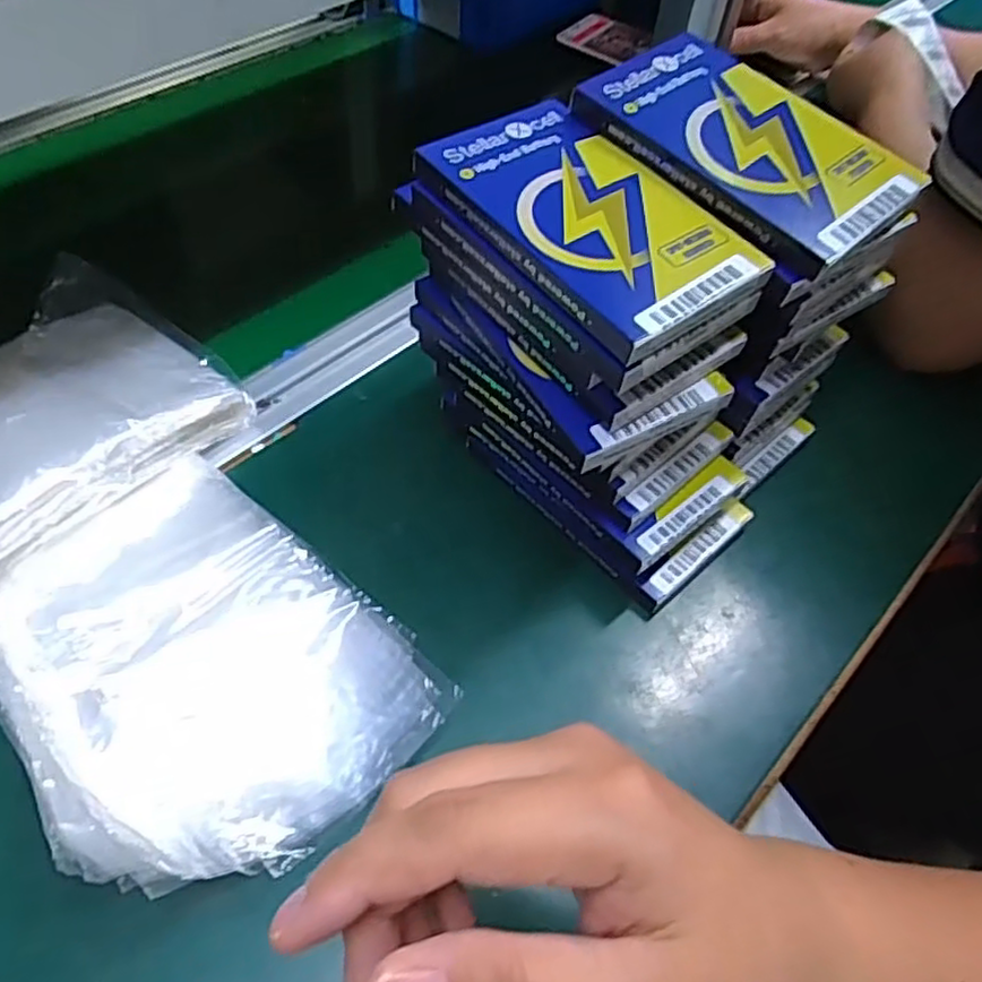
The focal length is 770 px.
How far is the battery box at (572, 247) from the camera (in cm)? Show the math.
Endpoints: (483, 122), (705, 322)
Real size ~ 12.0 cm
Size in pixels = sqrt((705 - 483)**2 + (322 - 122)**2) = 299 px
Depth = focal length * real size / size in pixels = 770 * 12.0 / 299 = 30.9 cm
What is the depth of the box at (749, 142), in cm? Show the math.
Endpoints: (614, 68), (893, 240)
Real size ~ 13.9 cm
Size in pixels = sqrt((893 - 614)**2 + (240 - 68)**2) = 328 px
Depth = focal length * real size / size in pixels = 770 * 13.9 / 328 = 32.6 cm
